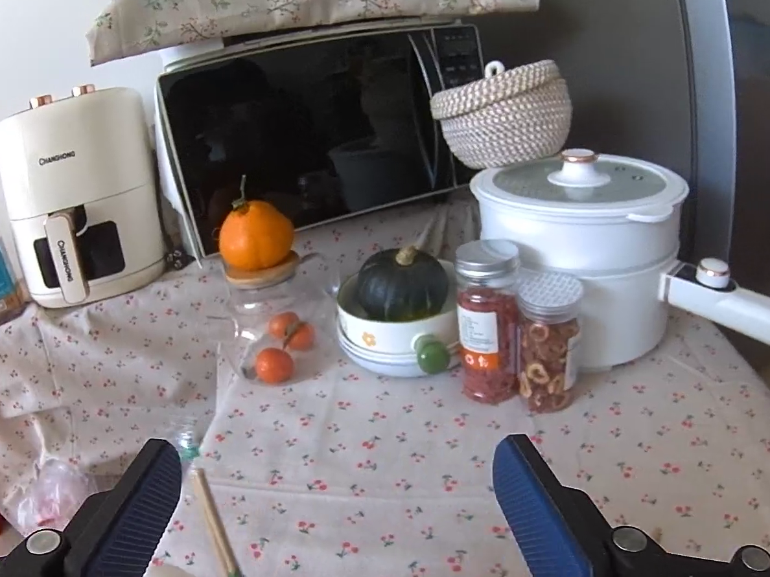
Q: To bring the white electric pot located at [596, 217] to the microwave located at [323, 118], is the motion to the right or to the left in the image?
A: left
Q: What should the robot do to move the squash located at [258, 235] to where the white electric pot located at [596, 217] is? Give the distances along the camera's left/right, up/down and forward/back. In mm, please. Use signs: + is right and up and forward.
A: (305, 2, -126)
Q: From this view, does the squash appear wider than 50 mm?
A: yes
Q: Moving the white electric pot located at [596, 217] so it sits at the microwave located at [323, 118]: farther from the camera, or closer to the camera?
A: farther
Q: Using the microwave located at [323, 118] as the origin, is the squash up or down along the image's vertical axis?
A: down
